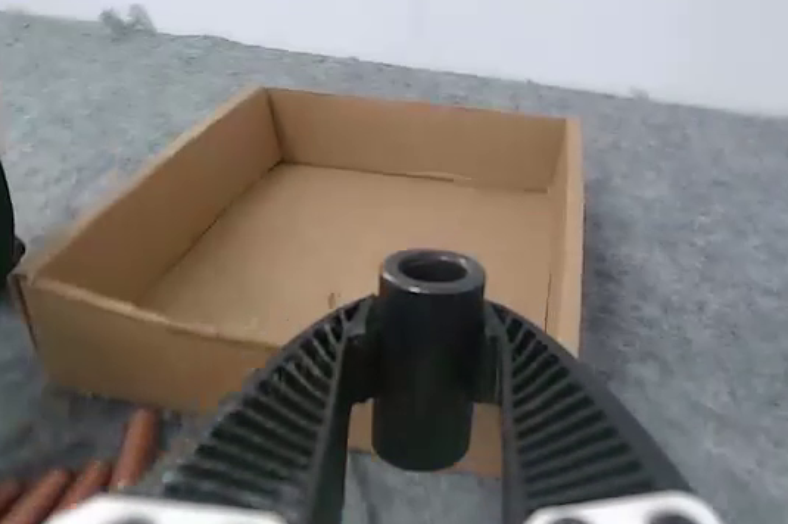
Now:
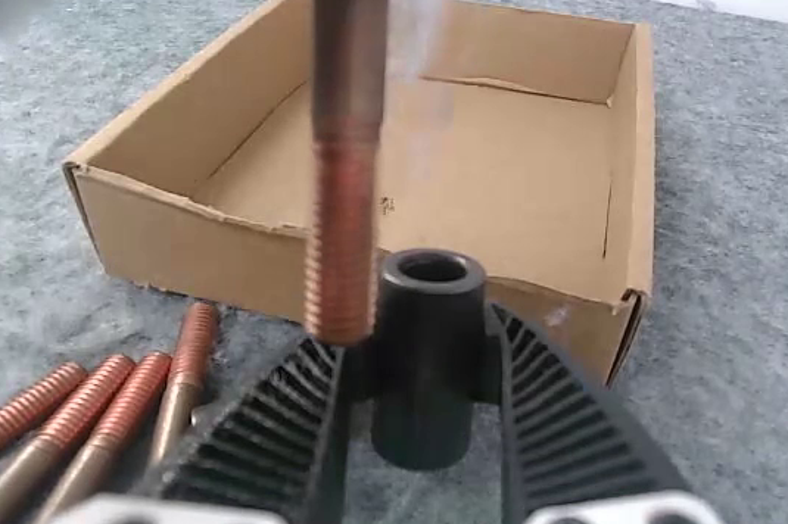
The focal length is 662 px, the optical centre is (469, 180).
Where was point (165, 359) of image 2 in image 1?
[107, 467]
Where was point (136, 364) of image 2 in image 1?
[76, 474]
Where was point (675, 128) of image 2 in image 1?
[613, 213]
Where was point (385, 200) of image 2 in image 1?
[331, 296]
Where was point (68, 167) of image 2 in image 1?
[16, 278]
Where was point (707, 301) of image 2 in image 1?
[643, 383]
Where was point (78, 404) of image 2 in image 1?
[20, 517]
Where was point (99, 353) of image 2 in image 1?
[38, 465]
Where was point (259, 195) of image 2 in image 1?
[208, 295]
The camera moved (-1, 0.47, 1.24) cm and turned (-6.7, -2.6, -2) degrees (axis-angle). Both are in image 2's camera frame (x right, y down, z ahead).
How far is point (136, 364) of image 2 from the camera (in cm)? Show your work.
Same point in image 1: (76, 474)
Lens distortion: small
Corrected for the turn = (76, 474) rotated by (6.7, 2.6, 2) degrees = (123, 367)
Parallax in x = 123 − 136 = -13 px
Pixels from centre = 123 − 469 = -346 px
Depth = (focal length × move right − pixels from centre × move ahead) ÷ parallax = (662 × (-1) − (-346) × 1.24) ÷ (-13) = (-662 − (-429.04)) ÷ (-13) = -232.96 ÷ (-13) = 17.9 cm
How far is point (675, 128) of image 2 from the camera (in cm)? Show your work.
Same point in image 1: (613, 213)
Lens distortion: small
Corrected for the turn = (613, 213) rotated by (6.7, 2.6, 2) degrees = (645, 141)
Parallax in x = 645 − 675 = -30 px
Pixels from centre = 645 − 469 = 176 px
Depth = (focal length × move right − pixels from centre × move ahead) ÷ parallax = (662 × (-1) − 176 × 1.24) ÷ (-30) = (-662 − 218.24) ÷ (-30) = -880.24 ÷ (-30) = 29.3 cm
